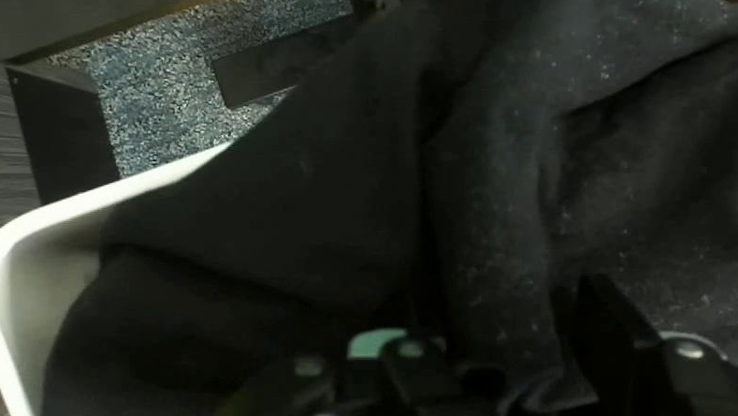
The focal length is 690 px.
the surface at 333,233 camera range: 155 mm
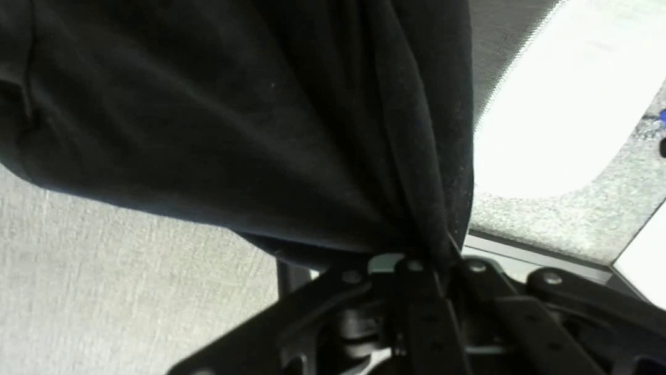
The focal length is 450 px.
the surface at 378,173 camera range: 150 mm
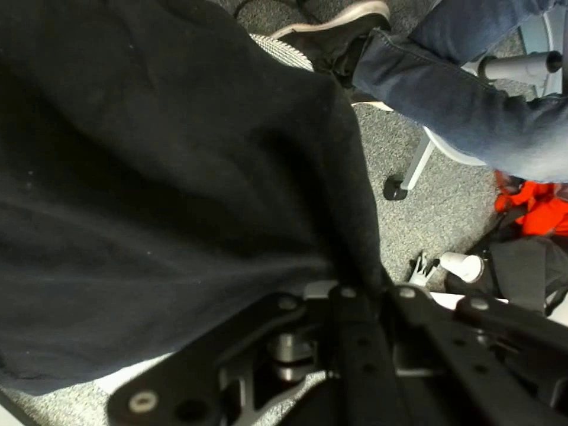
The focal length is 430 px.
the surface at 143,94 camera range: 176 mm
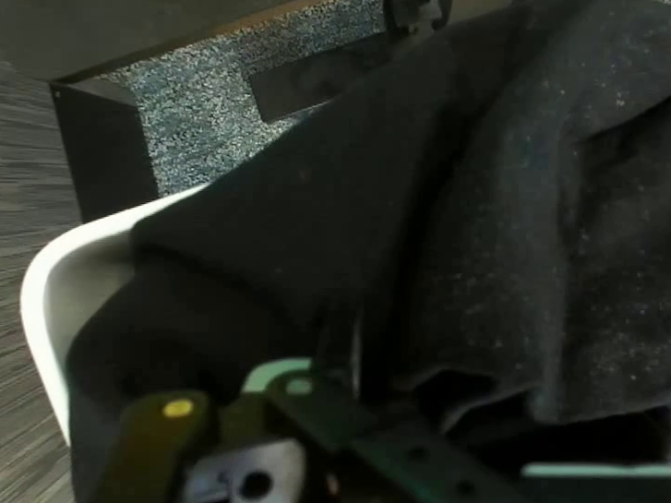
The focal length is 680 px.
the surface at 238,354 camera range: 169 mm
